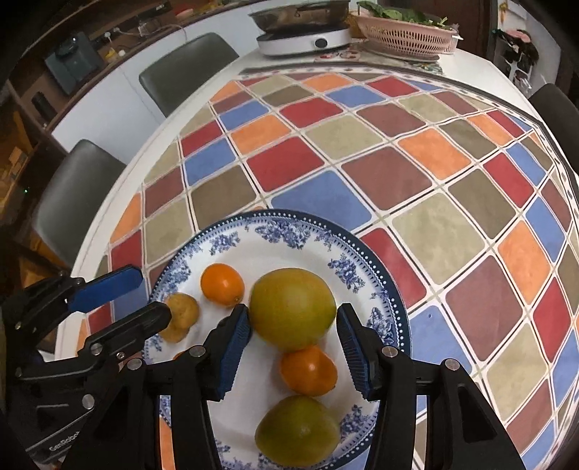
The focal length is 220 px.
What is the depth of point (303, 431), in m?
0.08
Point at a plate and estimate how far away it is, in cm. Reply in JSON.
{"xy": [258, 242], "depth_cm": 18.0}
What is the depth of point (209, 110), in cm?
33.4
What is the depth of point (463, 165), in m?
0.18
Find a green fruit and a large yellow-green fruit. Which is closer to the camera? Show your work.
Green fruit: at (298, 433), depth ≈ 8.3 cm
Large yellow-green fruit: at (292, 304), depth ≈ 10.4 cm
Depths: 8.3 < 10.4
Closer to the camera: green fruit
